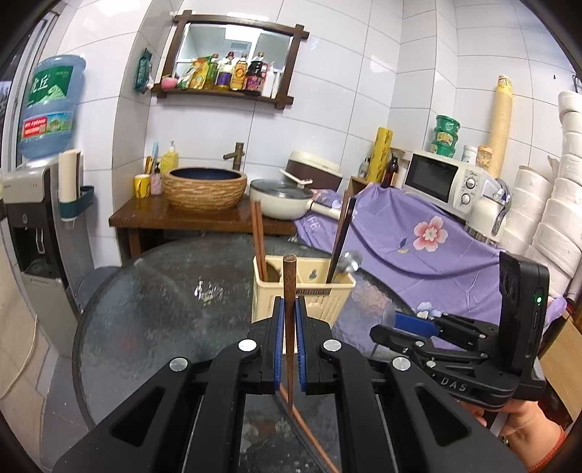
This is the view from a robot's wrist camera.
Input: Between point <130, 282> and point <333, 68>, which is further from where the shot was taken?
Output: Of point <333, 68> and point <130, 282>, the more distant from the viewpoint is point <333, 68>.
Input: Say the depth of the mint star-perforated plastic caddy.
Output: This photo doesn't show any mint star-perforated plastic caddy.
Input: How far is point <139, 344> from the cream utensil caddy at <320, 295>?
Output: A string stretched from point <139, 344> to the cream utensil caddy at <320, 295> would measure 317 millimeters.
